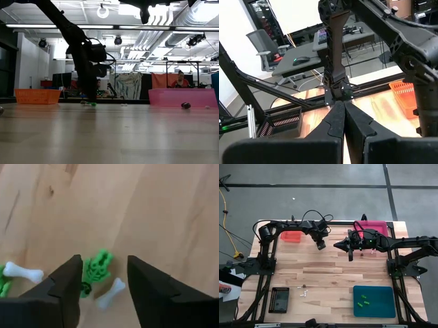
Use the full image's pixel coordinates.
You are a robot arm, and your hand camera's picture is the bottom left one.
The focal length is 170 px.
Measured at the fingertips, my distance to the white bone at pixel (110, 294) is 1 inch.
